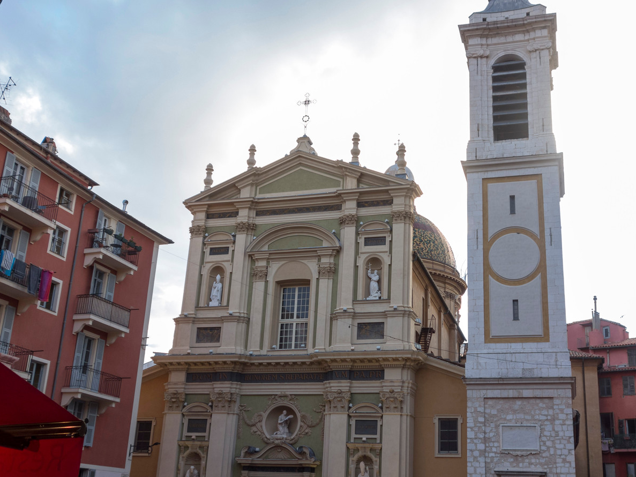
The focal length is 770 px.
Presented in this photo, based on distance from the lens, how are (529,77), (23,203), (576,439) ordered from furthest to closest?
(576,439)
(529,77)
(23,203)

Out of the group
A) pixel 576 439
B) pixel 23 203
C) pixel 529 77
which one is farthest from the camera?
pixel 576 439

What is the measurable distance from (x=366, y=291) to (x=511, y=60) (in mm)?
10705

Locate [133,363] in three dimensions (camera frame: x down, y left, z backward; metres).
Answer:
(4.23, 6.21, -26.36)

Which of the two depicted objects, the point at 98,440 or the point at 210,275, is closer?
the point at 98,440

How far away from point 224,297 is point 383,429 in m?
8.19

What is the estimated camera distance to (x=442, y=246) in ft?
135

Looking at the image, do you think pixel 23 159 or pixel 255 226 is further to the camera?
pixel 255 226

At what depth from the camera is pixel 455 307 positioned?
41.9 m

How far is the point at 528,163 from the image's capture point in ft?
89.2

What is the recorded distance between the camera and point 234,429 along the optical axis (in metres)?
27.7

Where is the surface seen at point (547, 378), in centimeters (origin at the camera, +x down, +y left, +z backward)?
(454, -744, -2439)

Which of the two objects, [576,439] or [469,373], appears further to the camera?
[576,439]

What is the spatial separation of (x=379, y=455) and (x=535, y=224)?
9.61 meters

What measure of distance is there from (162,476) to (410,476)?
8.87 metres

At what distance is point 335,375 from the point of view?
27087 millimetres

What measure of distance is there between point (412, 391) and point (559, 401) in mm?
5107

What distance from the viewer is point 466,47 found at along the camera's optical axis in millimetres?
30093

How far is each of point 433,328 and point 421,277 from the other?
284cm

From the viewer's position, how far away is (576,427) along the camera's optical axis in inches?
1318

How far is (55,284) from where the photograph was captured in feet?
76.9

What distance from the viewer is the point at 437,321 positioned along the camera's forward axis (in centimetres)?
3711

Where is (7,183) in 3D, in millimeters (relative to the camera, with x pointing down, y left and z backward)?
(-1506, 8422, -21565)
